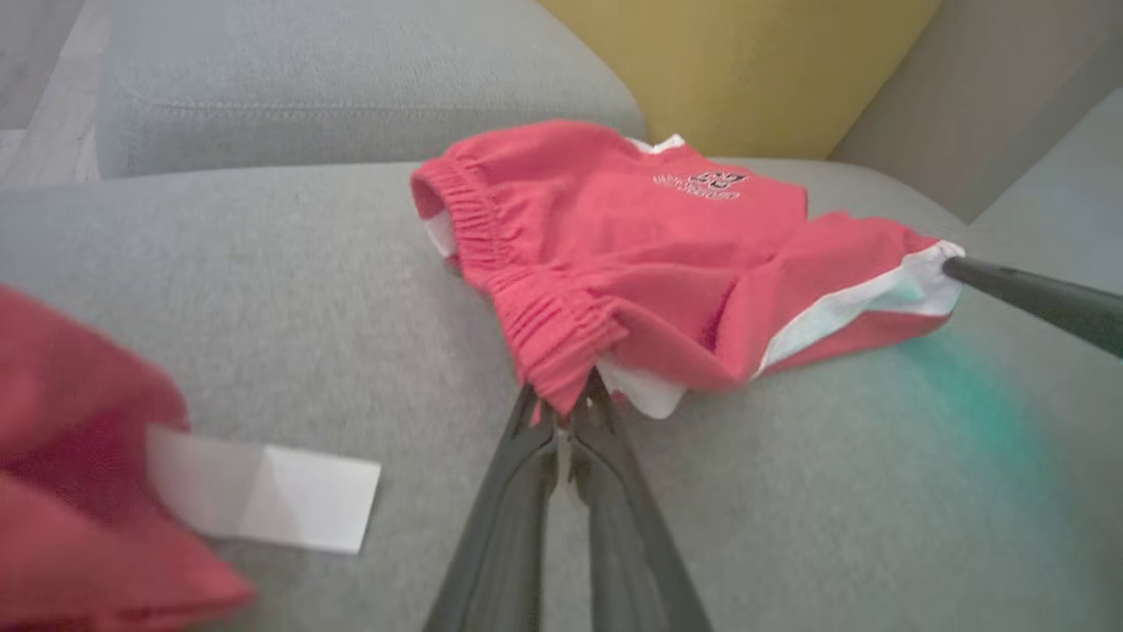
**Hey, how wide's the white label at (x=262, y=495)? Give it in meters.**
Just about 0.025 meters.

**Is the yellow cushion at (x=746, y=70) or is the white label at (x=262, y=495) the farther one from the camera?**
My answer is the yellow cushion.

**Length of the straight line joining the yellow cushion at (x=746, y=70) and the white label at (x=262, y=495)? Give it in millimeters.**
Looks like 596 millimeters.

